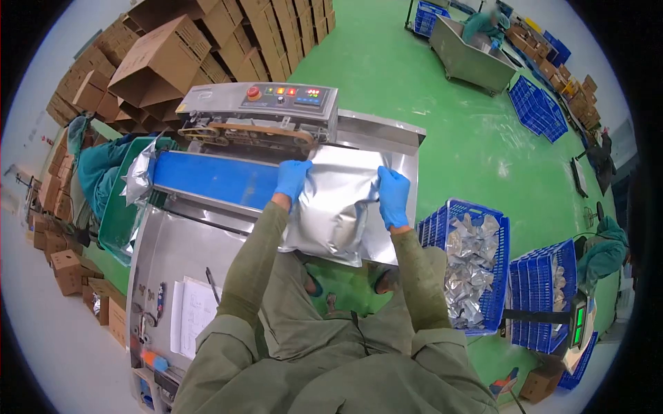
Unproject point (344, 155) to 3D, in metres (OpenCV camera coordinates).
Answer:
(0.062, -0.151, 0.514)

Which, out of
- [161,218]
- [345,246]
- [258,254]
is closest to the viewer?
[258,254]

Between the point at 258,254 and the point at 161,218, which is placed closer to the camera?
the point at 258,254

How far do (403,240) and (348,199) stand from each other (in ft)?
0.47

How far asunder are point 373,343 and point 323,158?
0.54 m

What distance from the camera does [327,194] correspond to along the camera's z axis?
1.517ft

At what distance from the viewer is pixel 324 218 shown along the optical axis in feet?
1.50

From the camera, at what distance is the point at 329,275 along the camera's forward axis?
1.04 metres

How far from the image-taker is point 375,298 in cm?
104.1

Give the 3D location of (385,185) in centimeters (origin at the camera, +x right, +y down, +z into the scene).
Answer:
(14.2, -6.4, 43.7)

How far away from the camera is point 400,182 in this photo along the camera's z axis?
442 mm

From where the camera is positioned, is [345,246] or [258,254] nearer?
[258,254]

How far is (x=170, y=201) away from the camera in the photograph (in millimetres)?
755

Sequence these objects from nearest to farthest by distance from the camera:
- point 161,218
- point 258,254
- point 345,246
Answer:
point 258,254 → point 345,246 → point 161,218

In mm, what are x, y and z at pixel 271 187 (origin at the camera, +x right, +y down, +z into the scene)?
(-132, -78, 565)

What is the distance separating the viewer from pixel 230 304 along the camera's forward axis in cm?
33.0

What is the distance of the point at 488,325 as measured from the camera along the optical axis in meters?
0.67

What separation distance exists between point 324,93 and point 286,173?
25.1 centimetres

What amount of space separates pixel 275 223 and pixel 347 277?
2.342 feet

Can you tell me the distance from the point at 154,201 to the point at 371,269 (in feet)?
3.53

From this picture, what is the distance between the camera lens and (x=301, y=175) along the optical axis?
18.98 inches

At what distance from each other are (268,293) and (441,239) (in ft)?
2.42
